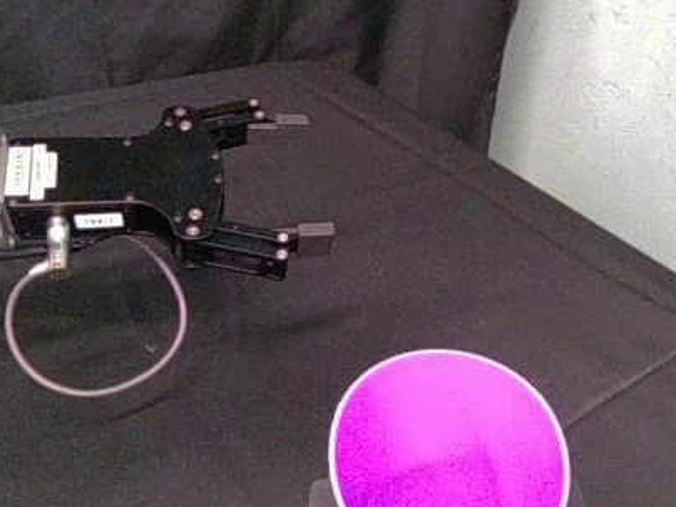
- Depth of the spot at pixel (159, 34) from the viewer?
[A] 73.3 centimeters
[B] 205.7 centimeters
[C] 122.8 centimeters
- [A] 73.3 centimeters
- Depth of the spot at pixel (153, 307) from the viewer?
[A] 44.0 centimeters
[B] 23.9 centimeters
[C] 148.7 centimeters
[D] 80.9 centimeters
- [A] 44.0 centimeters
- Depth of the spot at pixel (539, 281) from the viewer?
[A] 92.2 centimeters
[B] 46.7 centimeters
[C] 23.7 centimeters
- [B] 46.7 centimeters
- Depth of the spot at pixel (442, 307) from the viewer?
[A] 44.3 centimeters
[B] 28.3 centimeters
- [A] 44.3 centimeters
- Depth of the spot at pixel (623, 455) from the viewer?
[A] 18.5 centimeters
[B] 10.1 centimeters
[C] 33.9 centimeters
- [C] 33.9 centimeters
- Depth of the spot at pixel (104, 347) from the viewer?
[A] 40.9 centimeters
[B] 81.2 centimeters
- [A] 40.9 centimeters
